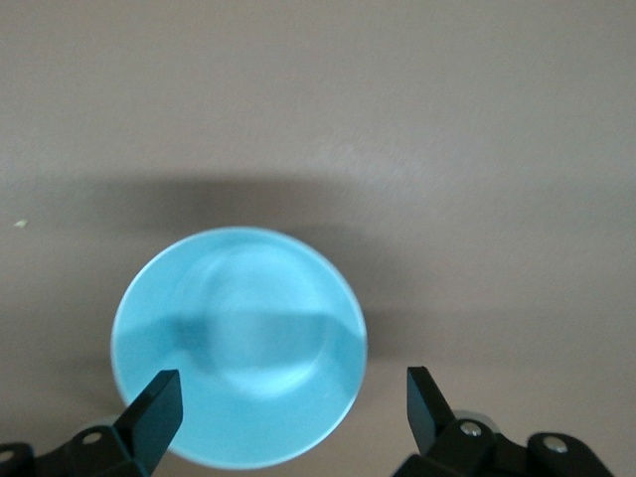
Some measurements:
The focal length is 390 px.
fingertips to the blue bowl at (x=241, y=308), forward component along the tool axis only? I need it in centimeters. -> 6.7 centimeters
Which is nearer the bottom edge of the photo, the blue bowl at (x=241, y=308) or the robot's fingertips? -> the robot's fingertips
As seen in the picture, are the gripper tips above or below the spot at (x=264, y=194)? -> below
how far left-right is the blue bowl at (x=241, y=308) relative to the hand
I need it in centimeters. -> left: 3.5 centimeters
